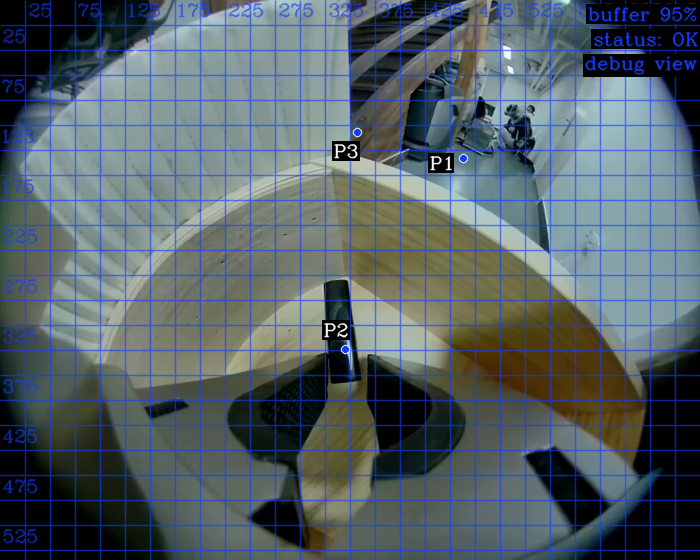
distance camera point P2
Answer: 0.107 meters
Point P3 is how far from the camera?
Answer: 0.706 meters
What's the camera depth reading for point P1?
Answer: 1.365 meters
